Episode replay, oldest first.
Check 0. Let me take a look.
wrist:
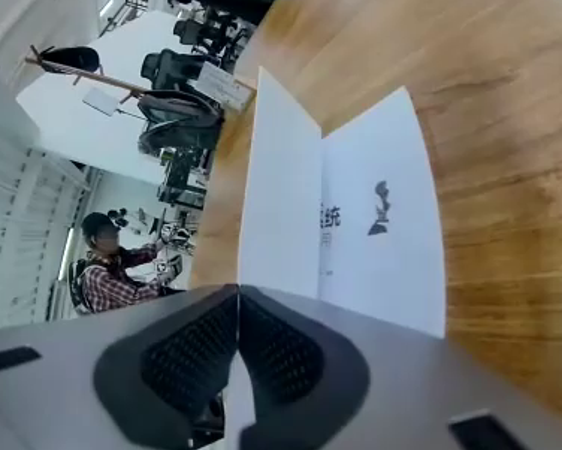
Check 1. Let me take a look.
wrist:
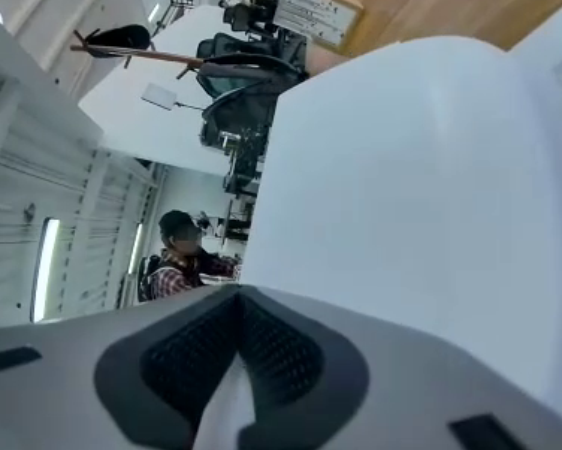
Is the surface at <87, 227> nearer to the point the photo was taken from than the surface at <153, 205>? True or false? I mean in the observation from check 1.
True.
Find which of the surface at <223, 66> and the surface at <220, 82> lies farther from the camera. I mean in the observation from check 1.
The surface at <220, 82>.
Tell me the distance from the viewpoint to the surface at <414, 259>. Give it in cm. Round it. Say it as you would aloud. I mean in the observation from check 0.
Fifteen centimetres.
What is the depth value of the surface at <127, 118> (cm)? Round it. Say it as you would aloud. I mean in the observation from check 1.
Two hundred fifty-six centimetres.
